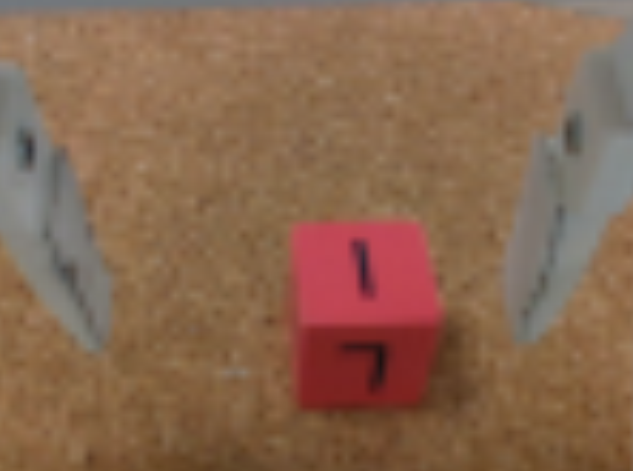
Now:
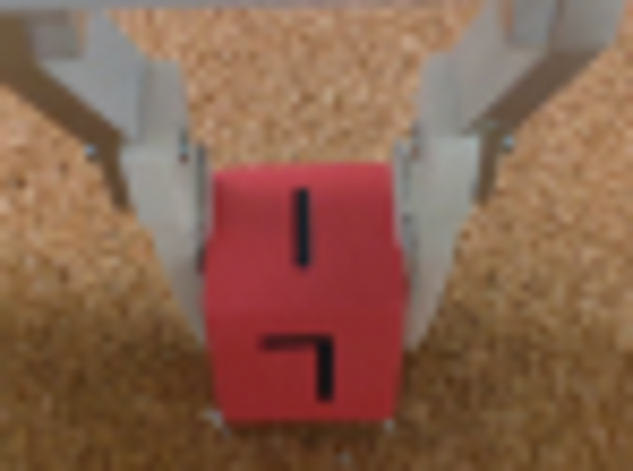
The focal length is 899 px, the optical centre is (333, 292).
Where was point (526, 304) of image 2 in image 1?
[462, 298]
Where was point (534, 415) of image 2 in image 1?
[459, 378]
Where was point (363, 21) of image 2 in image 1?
[356, 78]
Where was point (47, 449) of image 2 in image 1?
[106, 391]
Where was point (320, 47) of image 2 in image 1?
[321, 99]
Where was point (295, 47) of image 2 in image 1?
[301, 99]
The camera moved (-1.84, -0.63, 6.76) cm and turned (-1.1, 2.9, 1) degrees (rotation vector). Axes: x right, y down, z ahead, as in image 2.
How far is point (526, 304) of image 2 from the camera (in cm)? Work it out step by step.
In image 1: (462, 298)
Lens distortion: small
With the camera's turn undone = (462, 298) rotated by (1.1, -2.9, -1) degrees = (416, 279)
Parallax in x = 416 - 526 = -110 px
Pixels from centre = 416 - 333 = 83 px
Depth = (focal length × move right - pixels from centre × move ahead) / parallax = (899 × (-1.84) - 83 × 6.76) / (-110) = (-1654.16 - 561.08) / (-110) = -2215.24 / (-110) = 20.1 cm
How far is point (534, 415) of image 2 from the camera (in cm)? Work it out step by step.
In image 1: (459, 378)
Lens distortion: small
With the camera's turn undone = (459, 378) rotated by (1.1, -2.9, -1) degrees = (414, 358)
Parallax in x = 414 - 534 = -120 px
Pixels from centre = 414 - 333 = 81 px
Depth = (focal length × move right - pixels from centre × move ahead) / parallax = (899 × (-1.84) - 81 × 6.76) / (-120) = (-1654.16 - 547.56) / (-120) = -2201.72 / (-120) = 18.3 cm
